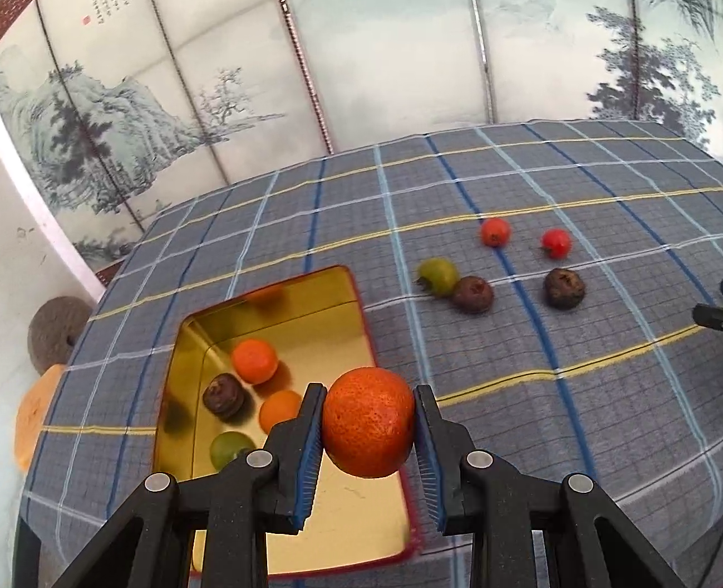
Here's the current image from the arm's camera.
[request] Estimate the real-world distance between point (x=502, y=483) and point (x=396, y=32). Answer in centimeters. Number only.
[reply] 99.1
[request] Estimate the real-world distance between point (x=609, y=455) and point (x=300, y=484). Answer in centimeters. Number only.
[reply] 21.6
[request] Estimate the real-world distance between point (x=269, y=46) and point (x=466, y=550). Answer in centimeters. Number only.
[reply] 109.4
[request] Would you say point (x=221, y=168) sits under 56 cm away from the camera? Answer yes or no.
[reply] No.
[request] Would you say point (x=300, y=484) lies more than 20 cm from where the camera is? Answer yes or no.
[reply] No.
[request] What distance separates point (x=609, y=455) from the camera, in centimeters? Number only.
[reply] 16.7
